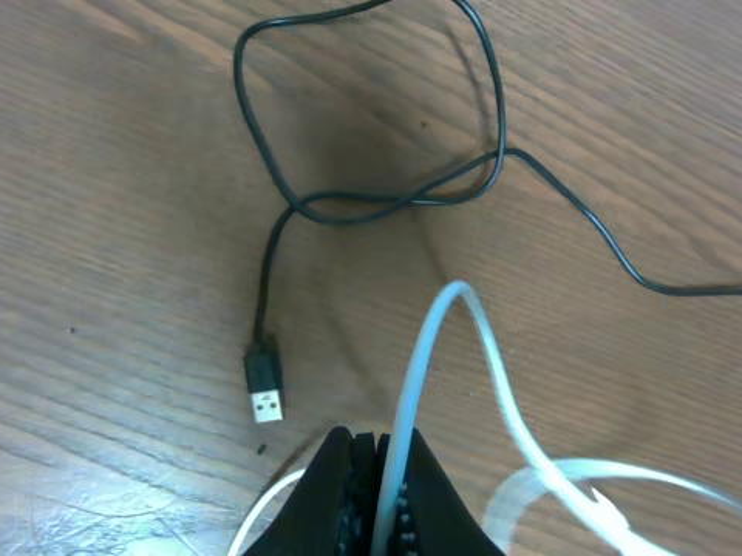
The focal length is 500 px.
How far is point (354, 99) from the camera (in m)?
0.245
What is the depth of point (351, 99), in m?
0.245
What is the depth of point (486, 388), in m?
0.237
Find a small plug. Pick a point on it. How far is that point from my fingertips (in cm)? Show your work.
Where the fingertips would meet: pixel (369, 456), depth ≈ 9.5 cm
Small plug: pixel (263, 365), depth ≈ 20.8 cm
Ahead = object depth - fingertip depth = 20.8 - 9.5 = 11.3 cm
Right of the fingertips ≈ -4.5 cm
Down from the fingertips ≈ 0.2 cm
Distance = √(ahead² + right² + down²) = √(11.3² + (-4.5)² + 0.2²) = 12.2 cm
